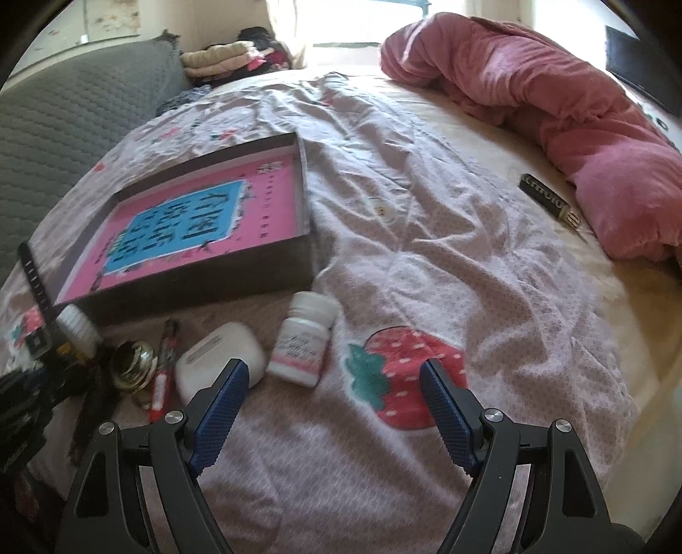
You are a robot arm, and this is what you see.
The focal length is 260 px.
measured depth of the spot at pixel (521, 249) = 0.182 m
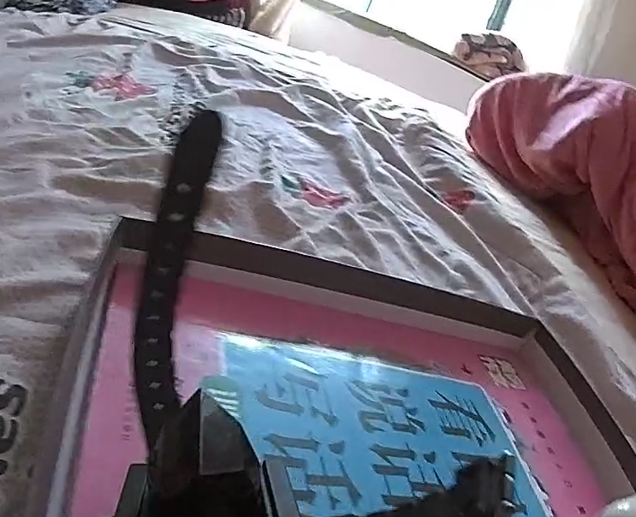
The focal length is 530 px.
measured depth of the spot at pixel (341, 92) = 0.995 m
